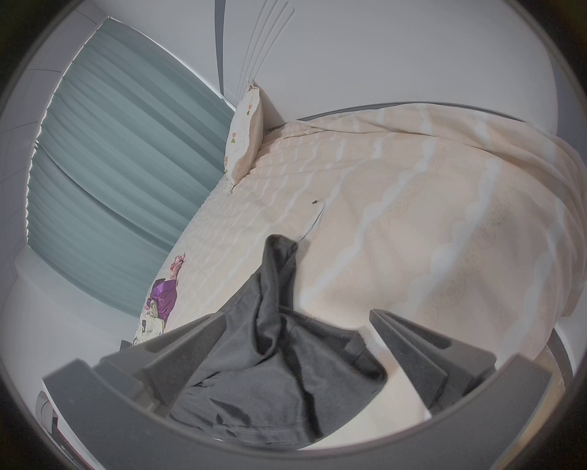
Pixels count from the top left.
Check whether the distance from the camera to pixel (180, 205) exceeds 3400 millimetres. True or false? false
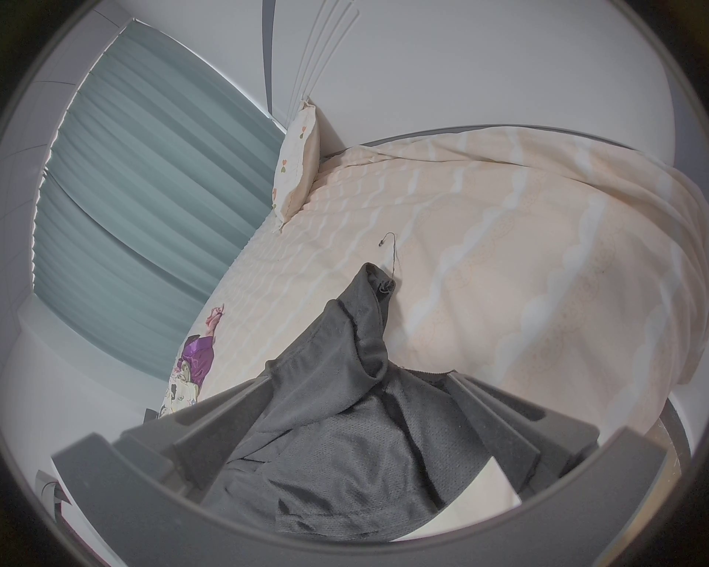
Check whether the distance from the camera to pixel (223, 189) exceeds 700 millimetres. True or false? true
